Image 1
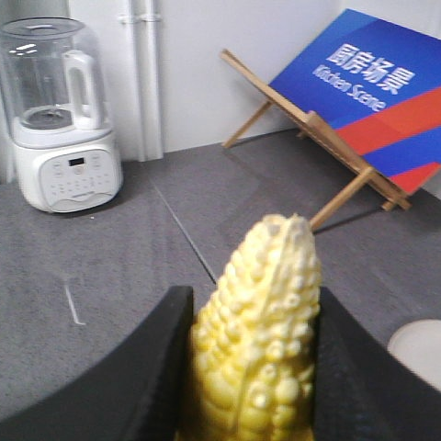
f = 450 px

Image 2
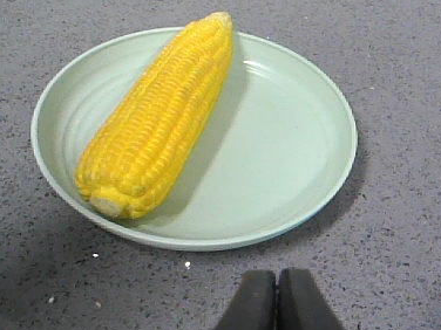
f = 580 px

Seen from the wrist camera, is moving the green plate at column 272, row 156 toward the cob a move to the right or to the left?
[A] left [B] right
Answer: A
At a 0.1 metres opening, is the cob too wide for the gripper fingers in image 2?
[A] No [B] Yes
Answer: A
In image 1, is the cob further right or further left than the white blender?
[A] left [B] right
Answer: B
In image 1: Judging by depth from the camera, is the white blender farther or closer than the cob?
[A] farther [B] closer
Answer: A
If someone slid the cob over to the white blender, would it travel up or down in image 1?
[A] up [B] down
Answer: A
